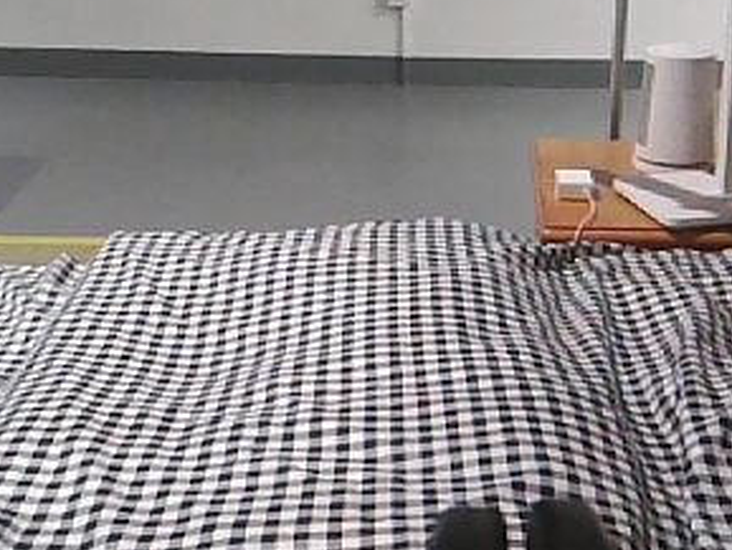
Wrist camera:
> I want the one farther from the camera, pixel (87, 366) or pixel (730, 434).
pixel (87, 366)
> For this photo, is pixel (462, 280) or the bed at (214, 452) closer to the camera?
the bed at (214, 452)
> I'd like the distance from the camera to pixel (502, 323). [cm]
116.8 centimetres
